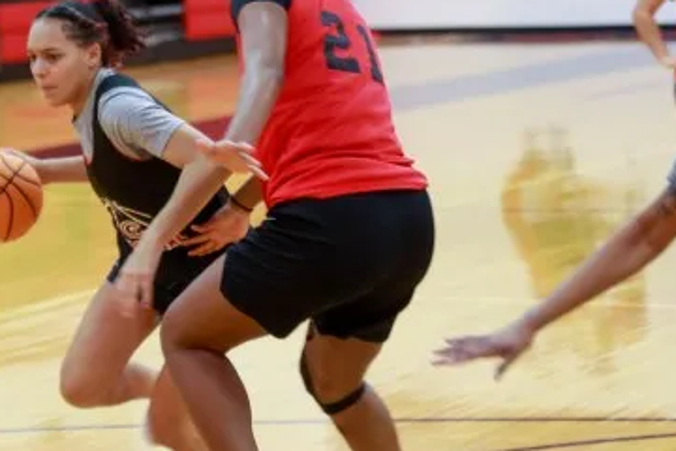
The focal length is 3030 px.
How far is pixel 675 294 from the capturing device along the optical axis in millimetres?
12769

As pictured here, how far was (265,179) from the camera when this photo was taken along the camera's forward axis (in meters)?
6.76

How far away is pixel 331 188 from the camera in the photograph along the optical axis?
6851 millimetres

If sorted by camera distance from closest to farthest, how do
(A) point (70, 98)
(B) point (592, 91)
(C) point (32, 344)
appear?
(A) point (70, 98)
(C) point (32, 344)
(B) point (592, 91)

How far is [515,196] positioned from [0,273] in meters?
3.75

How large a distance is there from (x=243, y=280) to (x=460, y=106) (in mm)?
16734

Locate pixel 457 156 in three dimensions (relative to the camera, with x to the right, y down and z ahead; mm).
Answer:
(760, -437, 19338)

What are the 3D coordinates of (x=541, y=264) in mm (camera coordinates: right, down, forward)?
(931, 176, 13865)

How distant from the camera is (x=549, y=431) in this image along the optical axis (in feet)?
30.9

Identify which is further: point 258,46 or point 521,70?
point 521,70

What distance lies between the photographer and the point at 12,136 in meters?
21.7

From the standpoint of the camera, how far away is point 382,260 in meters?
6.87

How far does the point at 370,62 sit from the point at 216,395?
2.83ft

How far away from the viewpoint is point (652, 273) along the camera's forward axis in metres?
13.5

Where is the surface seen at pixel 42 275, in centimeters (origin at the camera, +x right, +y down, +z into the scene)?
(-137, 23, 1404)

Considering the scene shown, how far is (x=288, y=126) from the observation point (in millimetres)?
6944

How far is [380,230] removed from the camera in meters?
6.86

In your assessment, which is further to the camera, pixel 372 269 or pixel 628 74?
pixel 628 74

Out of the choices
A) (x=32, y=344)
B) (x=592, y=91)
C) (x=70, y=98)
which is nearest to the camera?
(x=70, y=98)

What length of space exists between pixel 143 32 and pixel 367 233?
72.1 inches

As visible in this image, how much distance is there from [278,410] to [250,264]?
3.26 m

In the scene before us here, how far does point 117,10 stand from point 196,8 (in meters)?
23.1

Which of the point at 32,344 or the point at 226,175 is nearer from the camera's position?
the point at 226,175
